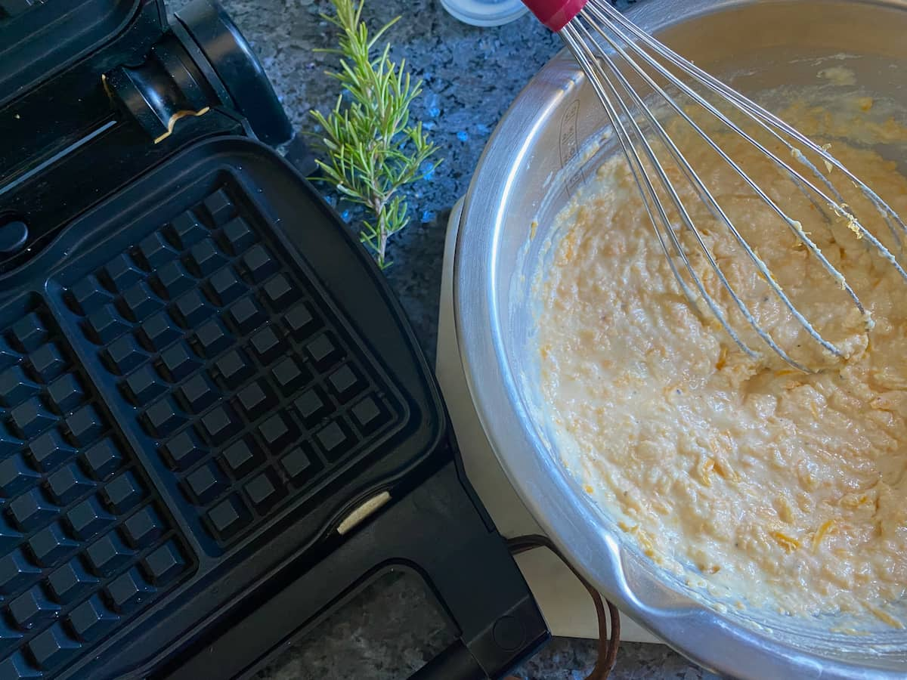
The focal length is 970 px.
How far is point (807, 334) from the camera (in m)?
0.525
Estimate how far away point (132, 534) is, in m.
0.456
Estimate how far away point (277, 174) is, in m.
0.488
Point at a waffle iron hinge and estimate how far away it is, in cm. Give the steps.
Location: (160, 90)
Edge pixels: (107, 94), (227, 100)
Size in pixels = √((227 - 107)² + (100 - 94)²) = 120 px
True size ≈ 5.8 cm
Distance = focal length · true size / size in pixels = 970 · 5.8 / 120 = 46.9 cm
